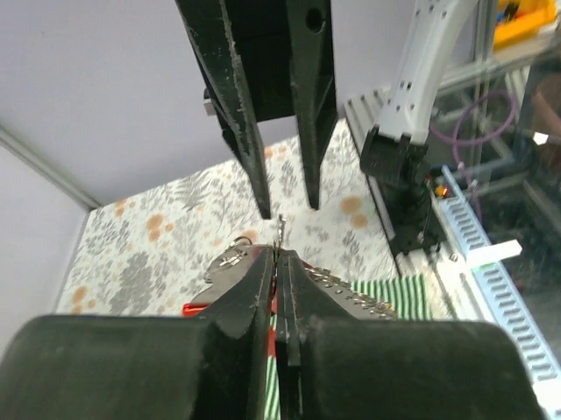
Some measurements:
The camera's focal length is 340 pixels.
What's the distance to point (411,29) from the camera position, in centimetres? 42.2 centimetres
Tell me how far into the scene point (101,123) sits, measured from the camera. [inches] 30.5 inches
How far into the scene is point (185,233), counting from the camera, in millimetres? 726 millimetres
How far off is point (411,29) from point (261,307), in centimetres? 45.6 centimetres
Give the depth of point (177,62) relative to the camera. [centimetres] 68.7 centimetres
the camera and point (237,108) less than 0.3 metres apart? Yes
